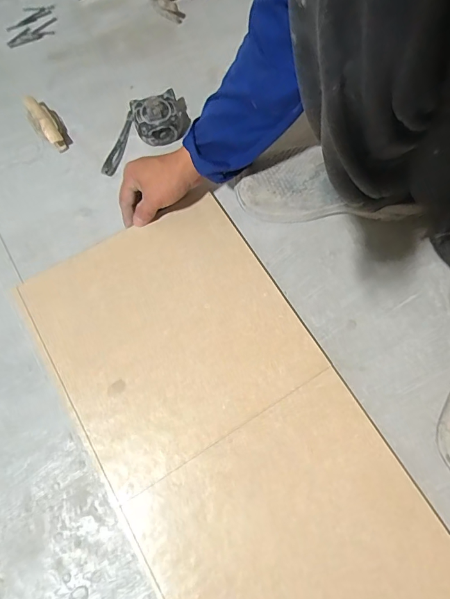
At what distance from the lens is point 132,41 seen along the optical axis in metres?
0.633

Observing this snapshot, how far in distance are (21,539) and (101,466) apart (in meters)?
0.110

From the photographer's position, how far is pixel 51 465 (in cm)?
44.6

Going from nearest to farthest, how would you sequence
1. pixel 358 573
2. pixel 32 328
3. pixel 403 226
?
pixel 358 573 < pixel 32 328 < pixel 403 226

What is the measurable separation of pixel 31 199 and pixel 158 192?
20.7cm

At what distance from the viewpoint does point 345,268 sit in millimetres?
524

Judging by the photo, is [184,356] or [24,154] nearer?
[184,356]

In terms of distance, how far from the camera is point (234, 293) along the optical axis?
0.499 meters

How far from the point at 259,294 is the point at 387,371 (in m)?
0.187

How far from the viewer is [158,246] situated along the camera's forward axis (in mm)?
511

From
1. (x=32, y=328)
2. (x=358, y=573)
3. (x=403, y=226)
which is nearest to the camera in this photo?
(x=358, y=573)

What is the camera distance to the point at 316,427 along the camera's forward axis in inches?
17.92

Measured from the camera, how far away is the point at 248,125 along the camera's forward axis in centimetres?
41.2

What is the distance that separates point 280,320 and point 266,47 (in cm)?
29.5

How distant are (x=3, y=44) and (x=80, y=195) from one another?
30.6 centimetres

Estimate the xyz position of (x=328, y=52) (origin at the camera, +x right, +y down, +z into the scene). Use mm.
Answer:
(54, -129, 201)

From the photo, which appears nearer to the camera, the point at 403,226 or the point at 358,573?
the point at 358,573

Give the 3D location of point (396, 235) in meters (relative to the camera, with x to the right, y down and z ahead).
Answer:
(0.240, -0.090, 0.540)

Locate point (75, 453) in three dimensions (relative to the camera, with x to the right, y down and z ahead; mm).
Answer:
(-174, 180, 450)

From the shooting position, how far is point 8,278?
514 mm

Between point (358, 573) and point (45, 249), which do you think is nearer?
point (358, 573)

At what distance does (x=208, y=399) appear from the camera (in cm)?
46.2

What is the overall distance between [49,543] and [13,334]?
248 millimetres
